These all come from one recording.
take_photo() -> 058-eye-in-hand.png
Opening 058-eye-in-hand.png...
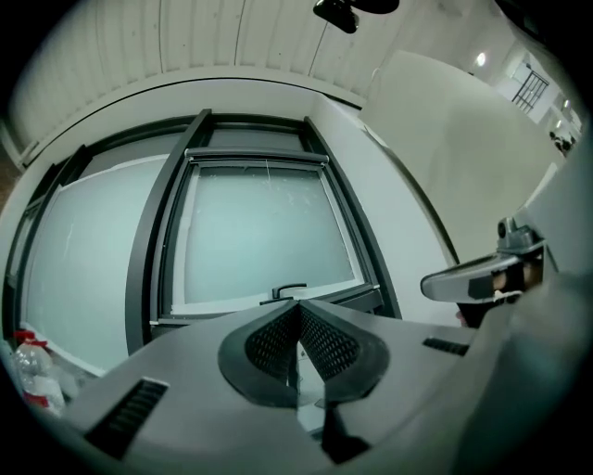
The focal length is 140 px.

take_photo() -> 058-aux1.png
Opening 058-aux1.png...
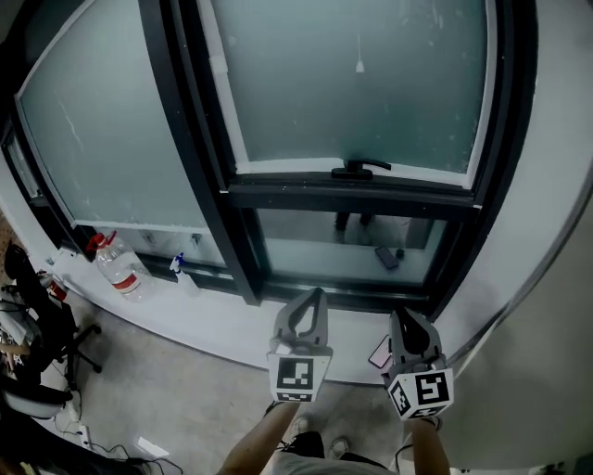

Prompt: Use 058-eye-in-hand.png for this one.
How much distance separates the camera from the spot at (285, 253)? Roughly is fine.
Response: About 58cm.

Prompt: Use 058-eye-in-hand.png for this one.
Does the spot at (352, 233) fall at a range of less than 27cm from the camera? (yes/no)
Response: No.

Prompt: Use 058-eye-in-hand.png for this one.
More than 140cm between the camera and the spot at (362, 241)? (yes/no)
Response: No.

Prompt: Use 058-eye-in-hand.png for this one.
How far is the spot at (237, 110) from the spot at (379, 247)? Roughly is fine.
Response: About 152cm.

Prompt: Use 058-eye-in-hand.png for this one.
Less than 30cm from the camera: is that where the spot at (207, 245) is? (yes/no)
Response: No.

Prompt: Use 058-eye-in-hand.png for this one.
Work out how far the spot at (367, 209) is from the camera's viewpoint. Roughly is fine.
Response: About 63cm.

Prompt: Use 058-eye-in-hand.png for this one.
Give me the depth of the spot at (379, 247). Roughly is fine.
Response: About 57cm.

